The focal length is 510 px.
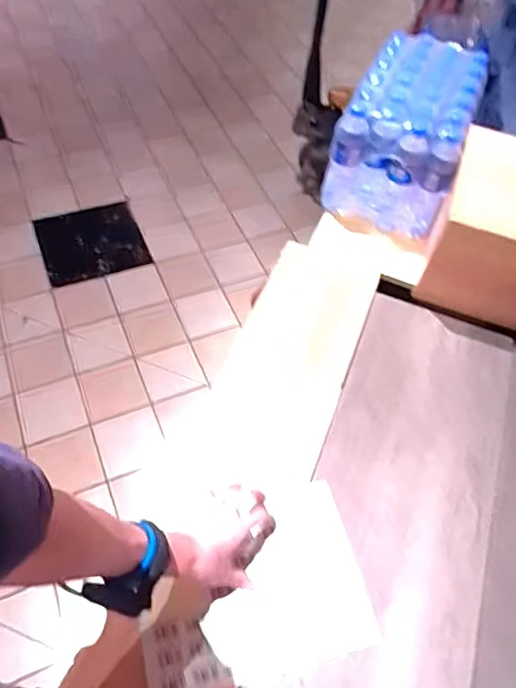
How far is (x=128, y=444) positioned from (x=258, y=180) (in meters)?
1.299

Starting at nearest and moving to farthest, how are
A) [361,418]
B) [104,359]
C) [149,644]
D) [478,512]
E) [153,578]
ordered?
[153,578] < [149,644] < [478,512] < [361,418] < [104,359]

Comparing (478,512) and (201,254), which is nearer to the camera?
(478,512)

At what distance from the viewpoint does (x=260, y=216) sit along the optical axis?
2189mm

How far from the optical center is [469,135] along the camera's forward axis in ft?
3.266

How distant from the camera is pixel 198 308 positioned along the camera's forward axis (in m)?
1.854

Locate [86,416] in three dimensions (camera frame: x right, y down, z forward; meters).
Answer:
(-0.528, 0.223, 1.586)

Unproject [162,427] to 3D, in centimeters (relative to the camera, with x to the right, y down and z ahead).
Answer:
(-29.3, 25.8, 158.5)

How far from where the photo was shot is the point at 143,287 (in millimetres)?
1880

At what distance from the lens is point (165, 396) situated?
163.9 centimetres

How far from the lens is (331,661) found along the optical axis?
0.647 metres

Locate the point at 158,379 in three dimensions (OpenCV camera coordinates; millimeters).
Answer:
(-323, 116, 1674)

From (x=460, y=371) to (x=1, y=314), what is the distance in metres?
1.517

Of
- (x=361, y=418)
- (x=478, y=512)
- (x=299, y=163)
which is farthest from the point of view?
(x=299, y=163)

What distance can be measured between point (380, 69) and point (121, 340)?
1152mm

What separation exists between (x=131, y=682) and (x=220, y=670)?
109 mm

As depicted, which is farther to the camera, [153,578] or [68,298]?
[68,298]

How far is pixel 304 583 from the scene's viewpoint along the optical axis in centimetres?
70.5

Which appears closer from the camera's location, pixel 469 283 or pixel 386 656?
pixel 386 656

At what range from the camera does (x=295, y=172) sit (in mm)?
2163

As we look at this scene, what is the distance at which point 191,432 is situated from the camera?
1560 mm

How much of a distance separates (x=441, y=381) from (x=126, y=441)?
988 millimetres

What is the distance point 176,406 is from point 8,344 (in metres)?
0.618
